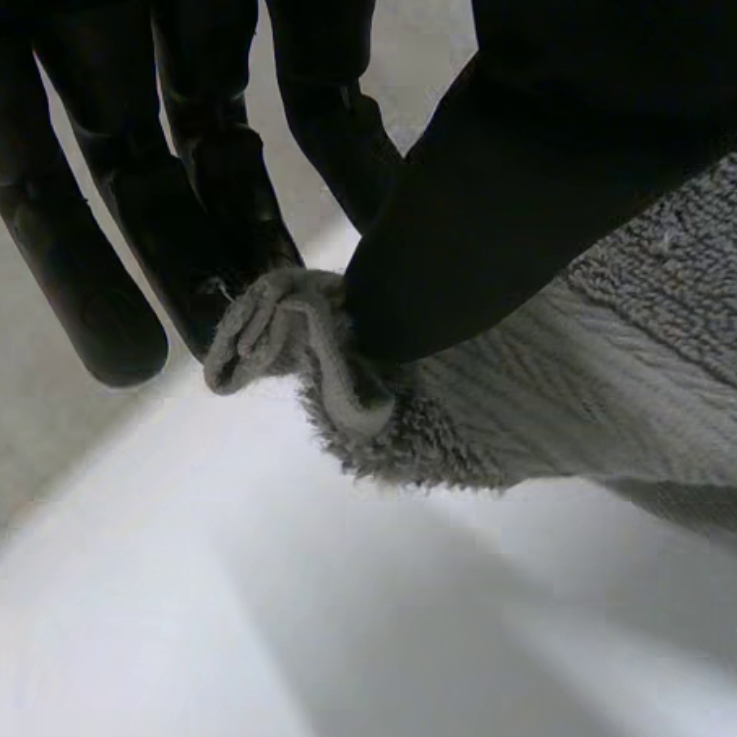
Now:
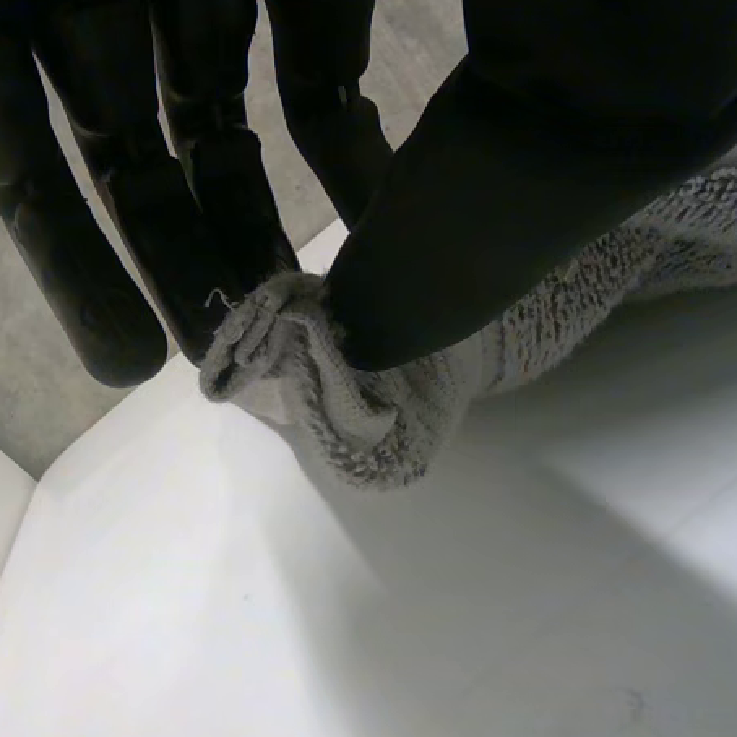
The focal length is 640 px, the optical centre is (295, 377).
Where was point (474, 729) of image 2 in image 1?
out of view
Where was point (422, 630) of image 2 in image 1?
out of view
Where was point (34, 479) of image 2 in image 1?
out of view
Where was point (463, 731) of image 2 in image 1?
out of view
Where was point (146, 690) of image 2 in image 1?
out of view
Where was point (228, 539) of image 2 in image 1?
[299, 712]
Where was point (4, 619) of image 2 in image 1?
out of view
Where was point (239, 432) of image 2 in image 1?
[258, 551]
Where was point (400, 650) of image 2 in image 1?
out of view
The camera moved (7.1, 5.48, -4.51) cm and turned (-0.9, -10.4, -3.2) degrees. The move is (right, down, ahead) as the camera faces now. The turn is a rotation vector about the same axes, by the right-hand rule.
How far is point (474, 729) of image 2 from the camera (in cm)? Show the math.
In image 1: out of view, so can't triangulate
Depth ≈ 14.9 cm
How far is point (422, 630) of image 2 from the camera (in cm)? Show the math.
In image 1: out of view, so can't triangulate
Depth ≈ 18.1 cm
